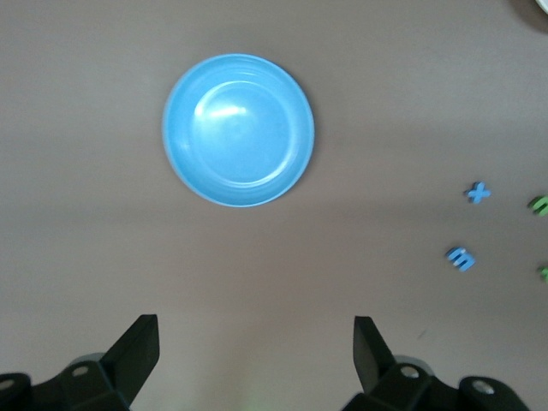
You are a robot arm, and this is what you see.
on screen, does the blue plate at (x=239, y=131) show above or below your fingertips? Above
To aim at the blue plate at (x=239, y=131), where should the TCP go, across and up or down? Left by 4.1cm, up by 14.2cm
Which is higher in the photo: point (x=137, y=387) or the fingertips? The fingertips
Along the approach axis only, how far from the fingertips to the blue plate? Approx. 30.2cm
